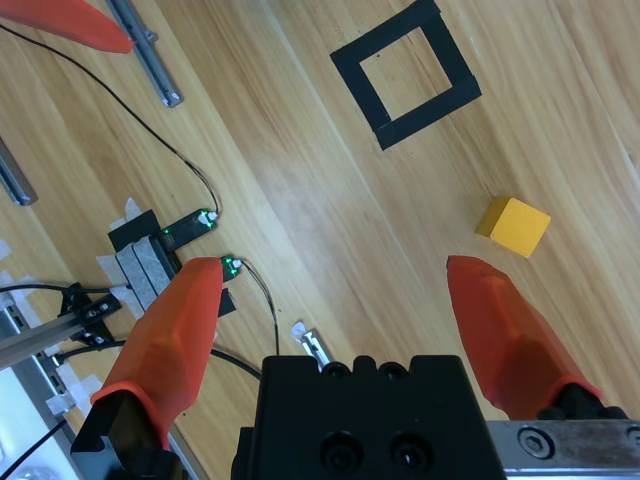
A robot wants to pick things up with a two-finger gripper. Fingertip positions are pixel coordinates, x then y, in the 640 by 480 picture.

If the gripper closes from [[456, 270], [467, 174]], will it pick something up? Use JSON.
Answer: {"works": false, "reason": "slips"}

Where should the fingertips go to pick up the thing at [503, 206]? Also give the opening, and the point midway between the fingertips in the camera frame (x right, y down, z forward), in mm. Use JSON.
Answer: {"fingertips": [[493, 188], [523, 259]], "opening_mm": 72, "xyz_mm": [173, -22, 358]}

